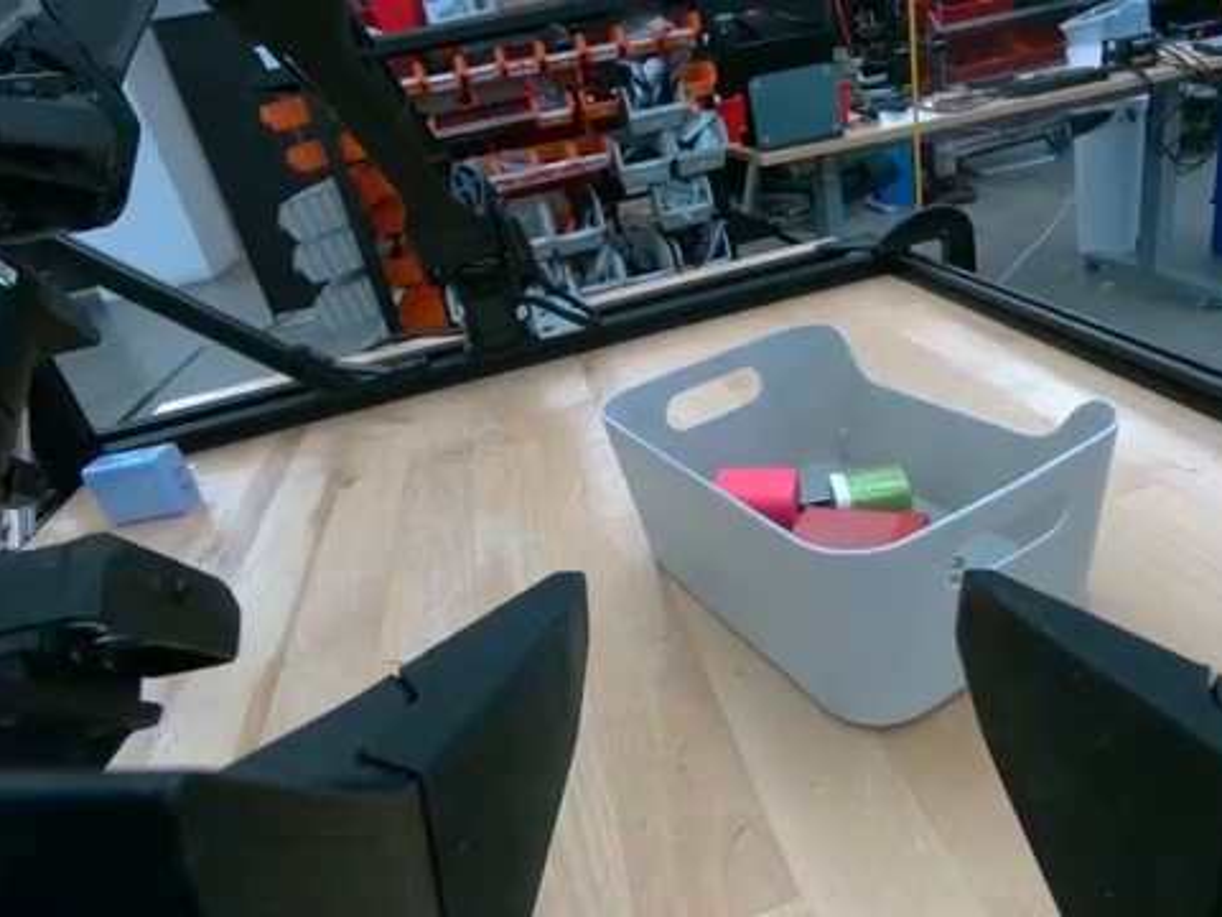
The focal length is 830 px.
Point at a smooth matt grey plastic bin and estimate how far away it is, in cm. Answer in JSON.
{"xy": [843, 612], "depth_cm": 25.9}
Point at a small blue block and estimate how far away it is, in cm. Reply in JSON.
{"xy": [141, 482], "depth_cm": 56.7}
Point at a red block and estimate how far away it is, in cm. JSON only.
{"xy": [765, 487], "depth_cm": 38.8}
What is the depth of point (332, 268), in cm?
275.7
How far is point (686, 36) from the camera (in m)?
2.240
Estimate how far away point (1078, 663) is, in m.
0.077
